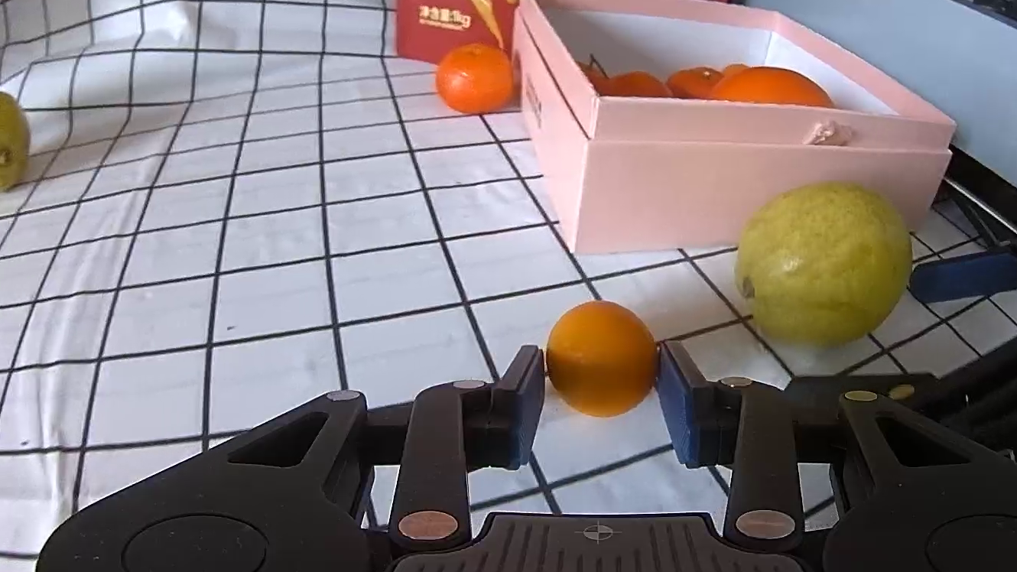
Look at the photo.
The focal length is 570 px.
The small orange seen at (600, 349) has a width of 0.03 metres.
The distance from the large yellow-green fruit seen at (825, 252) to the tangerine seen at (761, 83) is 0.11 metres.
